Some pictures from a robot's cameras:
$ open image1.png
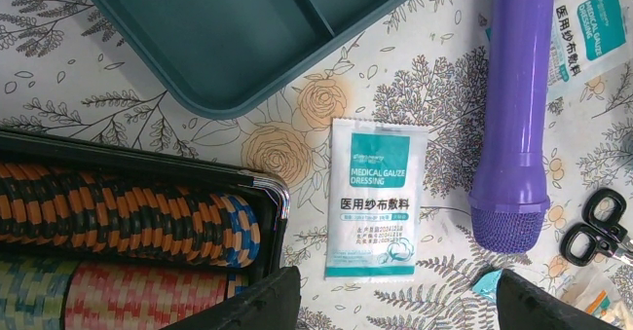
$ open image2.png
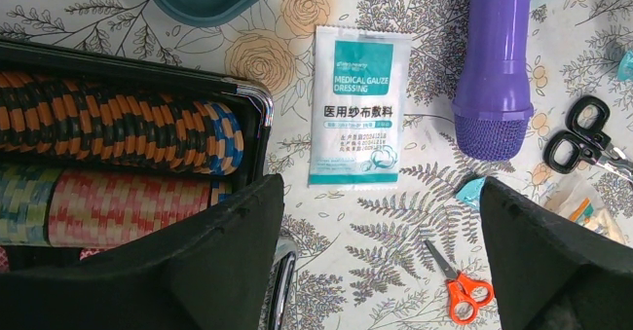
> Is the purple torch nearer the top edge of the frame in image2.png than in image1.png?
yes
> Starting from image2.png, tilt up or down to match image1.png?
up
